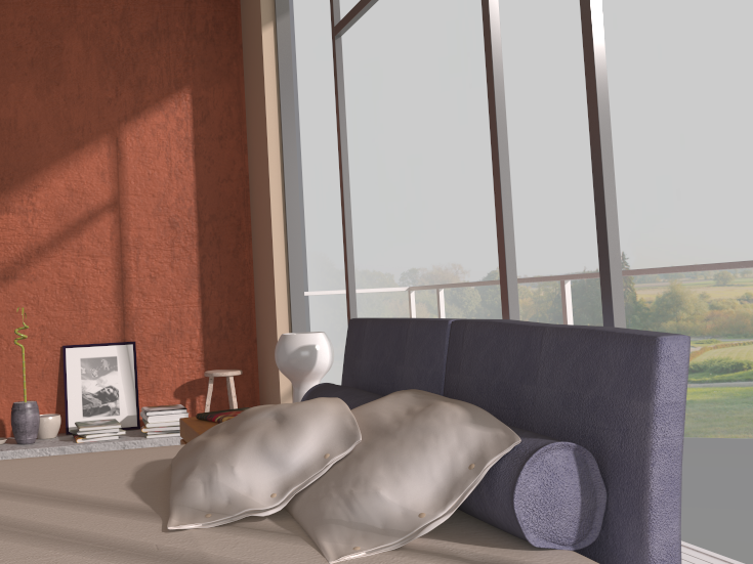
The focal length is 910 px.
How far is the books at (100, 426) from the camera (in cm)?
544.3
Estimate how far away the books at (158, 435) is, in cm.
550.3
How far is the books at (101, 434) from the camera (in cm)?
544.9
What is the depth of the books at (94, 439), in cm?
543.6
